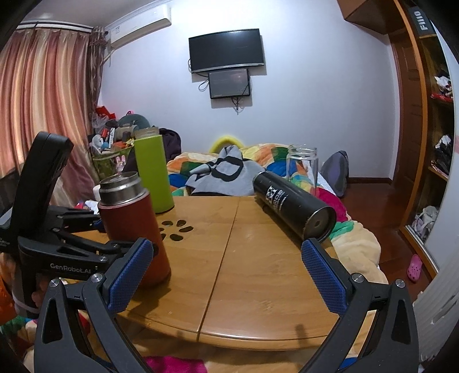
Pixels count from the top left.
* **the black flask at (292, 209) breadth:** 5.7 cm
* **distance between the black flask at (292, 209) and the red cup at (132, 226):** 20.9 cm
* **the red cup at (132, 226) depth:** 14.9 cm
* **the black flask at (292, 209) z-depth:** 24.6 cm
